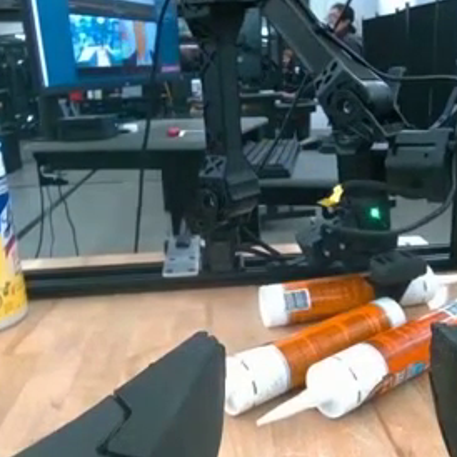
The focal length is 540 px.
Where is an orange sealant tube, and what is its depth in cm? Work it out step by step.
Pixel: (386, 359)
Edge pixels: (362, 342), (386, 389)
Span in the image = √((386 - 362)² + (389 - 342)²) = 53 px
True span ≈ 4.6 cm
Distance = focal length × true span / span in the image = 540 × 4.6 / 53 = 46.9 cm
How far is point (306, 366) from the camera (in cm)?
50.1
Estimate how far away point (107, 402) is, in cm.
7.3
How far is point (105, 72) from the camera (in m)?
1.362
